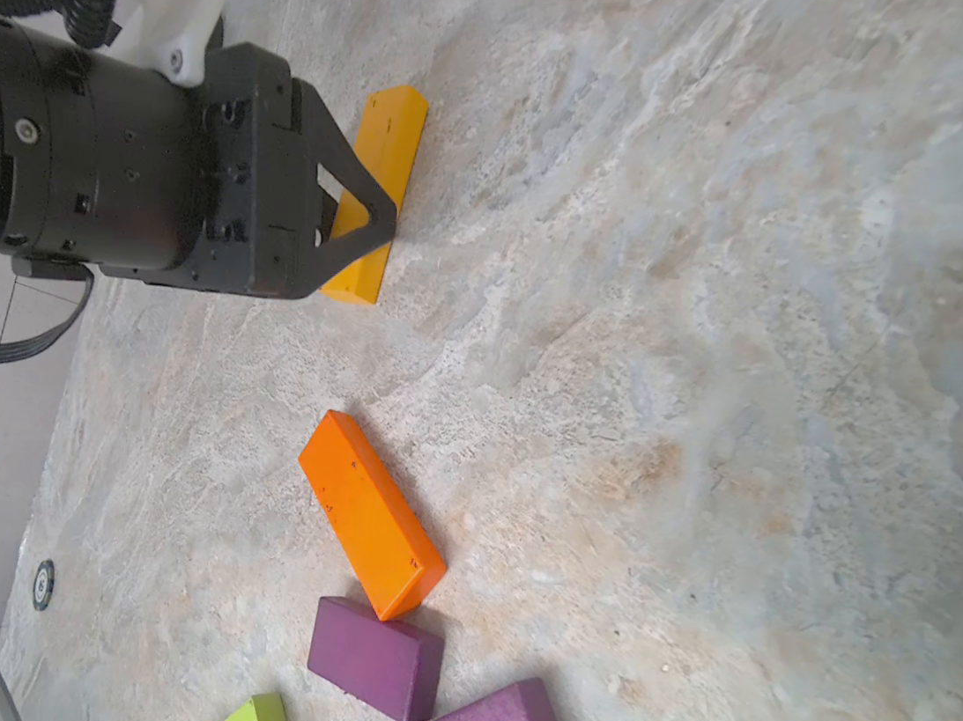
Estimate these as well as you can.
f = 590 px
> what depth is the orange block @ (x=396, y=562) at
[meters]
Roughly 0.23 m from the viewpoint.
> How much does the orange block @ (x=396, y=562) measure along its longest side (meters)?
Probably 0.09 m.
